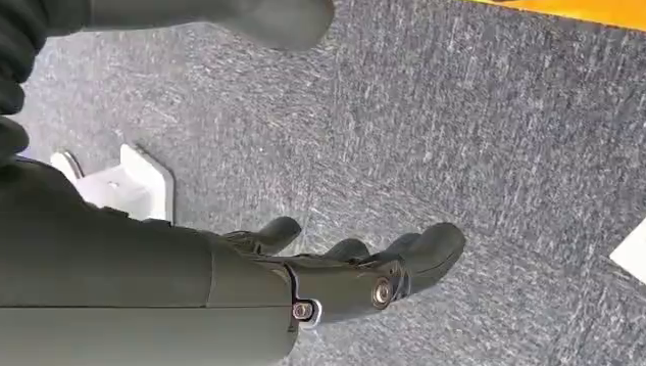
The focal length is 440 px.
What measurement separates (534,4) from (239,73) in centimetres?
56.6

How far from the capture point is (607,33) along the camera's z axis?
46.2 centimetres

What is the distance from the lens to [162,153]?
45.87 inches

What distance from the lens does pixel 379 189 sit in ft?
2.365

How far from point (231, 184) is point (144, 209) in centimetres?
37.7

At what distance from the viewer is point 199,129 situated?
3.381 feet

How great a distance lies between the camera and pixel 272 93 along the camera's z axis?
2.744ft

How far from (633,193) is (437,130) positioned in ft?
0.829

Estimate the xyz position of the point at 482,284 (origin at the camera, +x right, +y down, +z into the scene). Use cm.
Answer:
(23.3, 14.8, 63.5)

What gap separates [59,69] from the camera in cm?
150.9

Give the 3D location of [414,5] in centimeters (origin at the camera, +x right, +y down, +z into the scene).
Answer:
(12.8, -24.6, 60.7)

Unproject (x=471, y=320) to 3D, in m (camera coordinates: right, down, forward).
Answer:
(0.227, 0.209, 0.661)

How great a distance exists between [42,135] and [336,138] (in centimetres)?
153.1

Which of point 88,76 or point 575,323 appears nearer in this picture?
point 575,323

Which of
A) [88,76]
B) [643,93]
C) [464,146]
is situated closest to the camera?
[643,93]

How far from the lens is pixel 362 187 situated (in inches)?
29.30

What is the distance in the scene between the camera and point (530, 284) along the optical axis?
586 mm

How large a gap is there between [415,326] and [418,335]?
0.054 feet

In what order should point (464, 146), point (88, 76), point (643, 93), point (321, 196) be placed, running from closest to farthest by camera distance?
point (643, 93) < point (464, 146) < point (321, 196) < point (88, 76)

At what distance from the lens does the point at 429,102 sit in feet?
2.052

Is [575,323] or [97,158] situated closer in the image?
[575,323]

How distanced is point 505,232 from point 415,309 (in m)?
0.218
